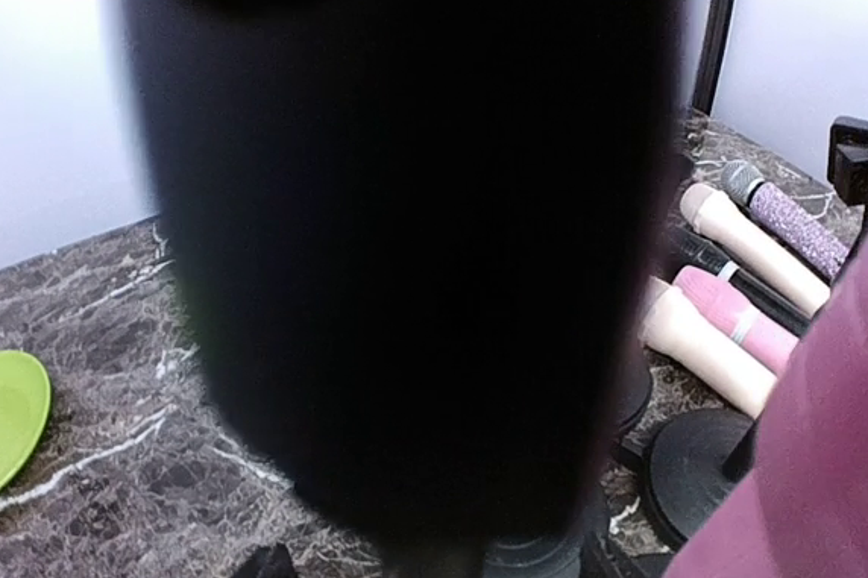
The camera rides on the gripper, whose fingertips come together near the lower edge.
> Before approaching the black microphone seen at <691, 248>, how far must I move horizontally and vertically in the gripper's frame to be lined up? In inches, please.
Right by 8.6 in; down by 1.5 in
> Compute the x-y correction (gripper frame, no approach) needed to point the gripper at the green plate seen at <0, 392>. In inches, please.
Left by 13.4 in; down by 4.4 in
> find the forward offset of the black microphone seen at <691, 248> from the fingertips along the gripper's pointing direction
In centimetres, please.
Approximately 31.4 cm
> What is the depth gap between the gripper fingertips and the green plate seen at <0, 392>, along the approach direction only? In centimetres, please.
Approximately 19.1 cm
